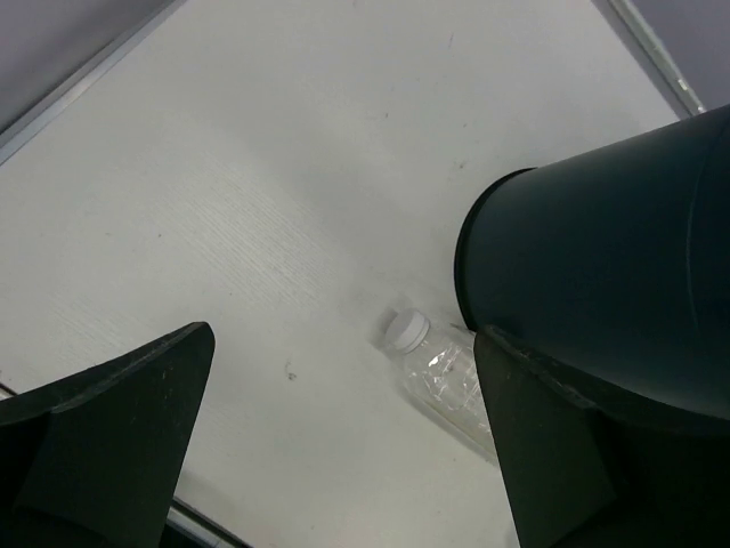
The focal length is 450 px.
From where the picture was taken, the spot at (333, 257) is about 41.6 cm away.
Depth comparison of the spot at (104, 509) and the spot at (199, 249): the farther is the spot at (199, 249).
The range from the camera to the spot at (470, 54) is 46.8 cm.
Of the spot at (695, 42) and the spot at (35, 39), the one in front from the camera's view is the spot at (35, 39).
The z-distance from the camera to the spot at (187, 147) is 37.7 cm.
